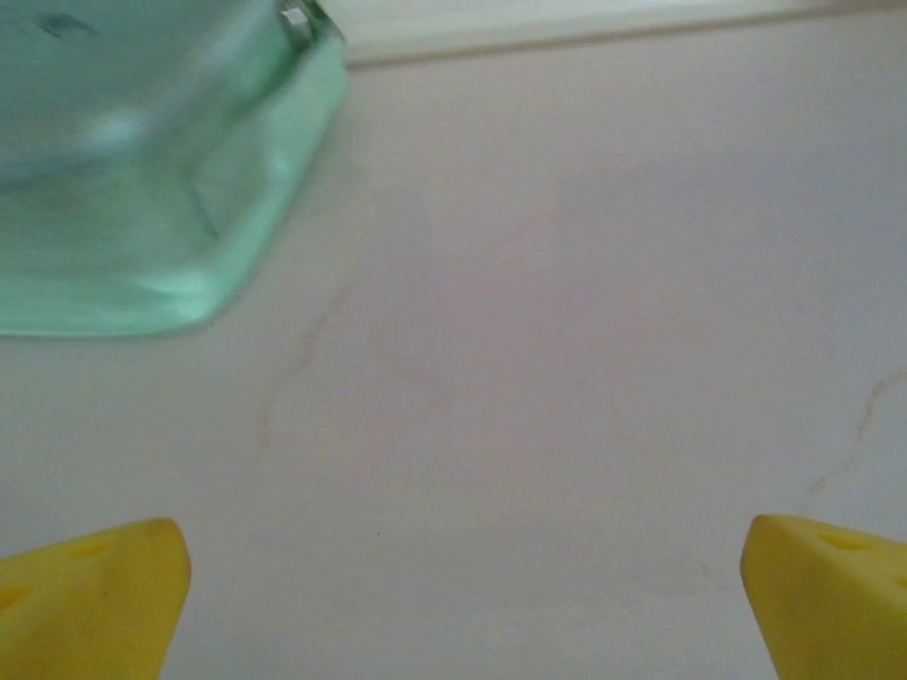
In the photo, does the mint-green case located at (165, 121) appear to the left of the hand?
Yes.
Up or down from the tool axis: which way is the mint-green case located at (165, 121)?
Up.
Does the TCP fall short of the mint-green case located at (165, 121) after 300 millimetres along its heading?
No.
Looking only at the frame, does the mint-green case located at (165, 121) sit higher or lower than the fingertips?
Higher.
